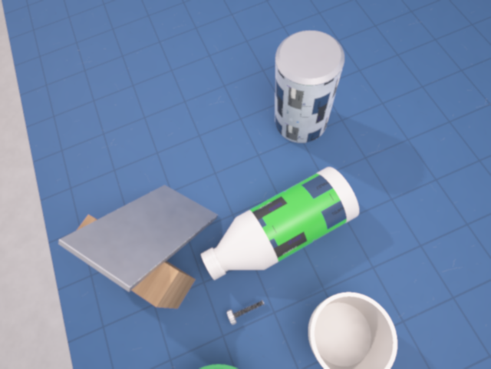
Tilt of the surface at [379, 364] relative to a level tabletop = 88 deg
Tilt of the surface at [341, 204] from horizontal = 33 deg
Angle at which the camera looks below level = 68 deg
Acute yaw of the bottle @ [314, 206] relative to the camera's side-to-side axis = 29 deg
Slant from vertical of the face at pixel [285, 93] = 0 deg
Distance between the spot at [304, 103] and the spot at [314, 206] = 10.5cm
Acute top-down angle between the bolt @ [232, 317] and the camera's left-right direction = 23 deg
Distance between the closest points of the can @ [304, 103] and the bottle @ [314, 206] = 5.1cm
